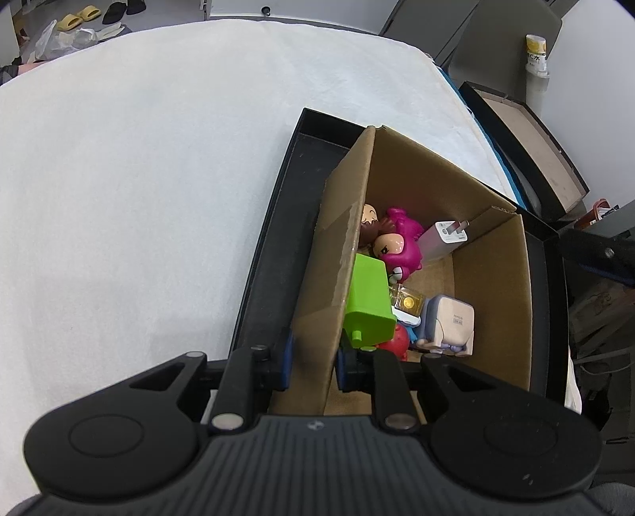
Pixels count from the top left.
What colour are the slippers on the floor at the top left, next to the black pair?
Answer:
Yellow
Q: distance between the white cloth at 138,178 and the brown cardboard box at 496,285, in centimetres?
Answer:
~29.9 cm
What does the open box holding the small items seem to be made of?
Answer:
It seems to be made of cardboard.
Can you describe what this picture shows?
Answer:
A black gripper is held over an open box of small toys and other items, which sits in a black tray on a white-covered surface.
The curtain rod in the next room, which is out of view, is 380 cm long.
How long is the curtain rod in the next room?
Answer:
The curtain rod is 380 cm long.
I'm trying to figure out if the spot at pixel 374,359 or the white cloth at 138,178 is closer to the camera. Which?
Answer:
the spot at pixel 374,359
